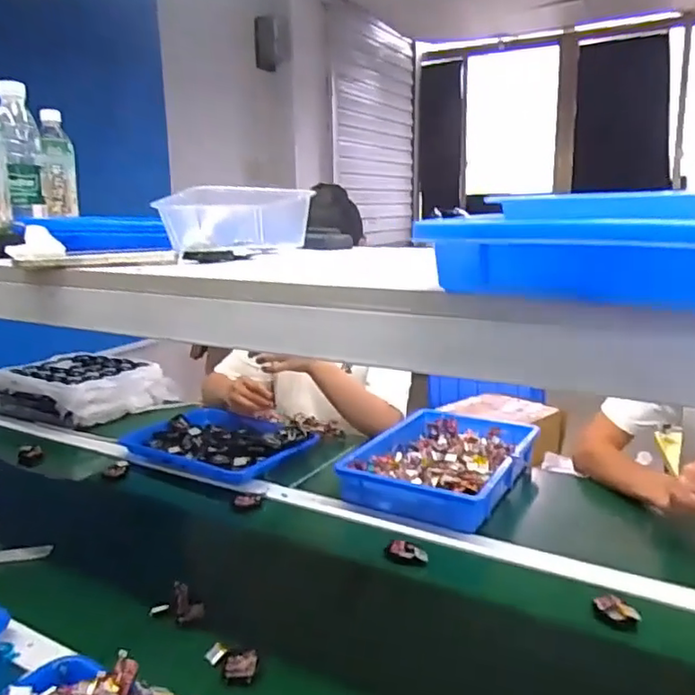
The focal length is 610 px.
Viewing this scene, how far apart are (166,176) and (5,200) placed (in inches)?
72.75

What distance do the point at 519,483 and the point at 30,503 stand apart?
1.18m

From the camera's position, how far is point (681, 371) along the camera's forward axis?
0.37m

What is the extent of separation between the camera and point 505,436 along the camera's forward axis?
3.847 ft

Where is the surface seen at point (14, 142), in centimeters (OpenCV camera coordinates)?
(-42.9, -26.4, 77.6)

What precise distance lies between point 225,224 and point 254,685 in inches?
19.33

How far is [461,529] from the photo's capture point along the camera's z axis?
89.4 cm

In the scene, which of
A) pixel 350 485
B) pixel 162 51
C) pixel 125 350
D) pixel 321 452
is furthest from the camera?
pixel 162 51

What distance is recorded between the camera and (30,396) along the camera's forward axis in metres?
1.31

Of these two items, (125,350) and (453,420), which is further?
(125,350)

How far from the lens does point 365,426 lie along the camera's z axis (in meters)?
1.18

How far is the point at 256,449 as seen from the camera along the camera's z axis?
109.3 centimetres

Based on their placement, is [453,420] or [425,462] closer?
[425,462]

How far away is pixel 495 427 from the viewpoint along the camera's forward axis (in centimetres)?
119.5

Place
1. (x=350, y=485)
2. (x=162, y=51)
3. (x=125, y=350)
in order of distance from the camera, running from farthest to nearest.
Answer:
(x=162, y=51) → (x=125, y=350) → (x=350, y=485)

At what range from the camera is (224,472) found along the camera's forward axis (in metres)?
1.01

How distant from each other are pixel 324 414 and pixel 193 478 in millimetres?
411

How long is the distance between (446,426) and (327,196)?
0.52m

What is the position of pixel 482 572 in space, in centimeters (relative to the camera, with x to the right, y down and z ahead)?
(16.9, 28.1, 78.4)

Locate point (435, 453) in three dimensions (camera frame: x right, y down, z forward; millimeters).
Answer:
(150, 181, 1069)

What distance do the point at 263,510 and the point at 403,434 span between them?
12.54 inches

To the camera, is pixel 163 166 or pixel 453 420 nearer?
pixel 453 420

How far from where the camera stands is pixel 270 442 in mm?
1098
